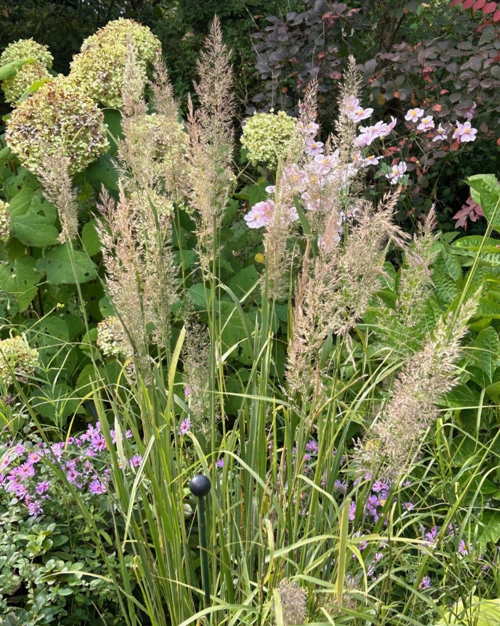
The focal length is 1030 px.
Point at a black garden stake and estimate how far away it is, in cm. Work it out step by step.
Position in the image: (200, 492)
Edges: (199, 473), (207, 605)
Apparent size = √((207 − 199)² + (605 − 473)²) = 132 px
True size ≈ 16.4 cm
Depth = focal length × true size ÷ apparent size = 1030 × 16.4 ÷ 132 = 128.0 cm
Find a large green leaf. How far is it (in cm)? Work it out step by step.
Position in the image: (65, 266)
Edges: (37, 261), (95, 271)
Apparent size = √((95 − 37)² + (271 − 261)²) = 59 px
True size ≈ 11.3 cm
Depth = focal length × true size ÷ apparent size = 1030 × 11.3 ÷ 59 = 197.3 cm
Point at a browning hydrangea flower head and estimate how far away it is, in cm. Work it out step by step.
Position in the image: (57, 128)
Edges: (7, 128), (104, 126)
Apparent size = √((104 − 7)² + (128 − 126)²) = 97 px
True size ≈ 18.1 cm
Depth = focal length × true size ÷ apparent size = 1030 × 18.1 ÷ 97 = 192.2 cm
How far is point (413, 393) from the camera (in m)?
1.236
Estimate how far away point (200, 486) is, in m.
1.278
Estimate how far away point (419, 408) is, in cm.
123.1
